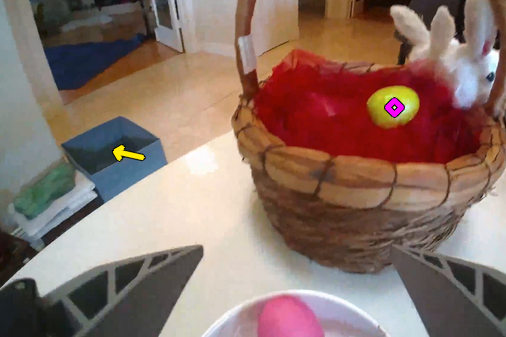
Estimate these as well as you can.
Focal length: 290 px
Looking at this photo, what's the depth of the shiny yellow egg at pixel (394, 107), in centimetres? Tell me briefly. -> Somewhere near 22.9 cm.
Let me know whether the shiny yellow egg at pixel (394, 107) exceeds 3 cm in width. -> Yes
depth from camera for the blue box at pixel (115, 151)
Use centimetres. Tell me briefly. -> Roughly 140.9 cm.
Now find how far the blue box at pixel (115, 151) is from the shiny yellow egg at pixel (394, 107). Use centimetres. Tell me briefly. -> 154.1 cm or so.
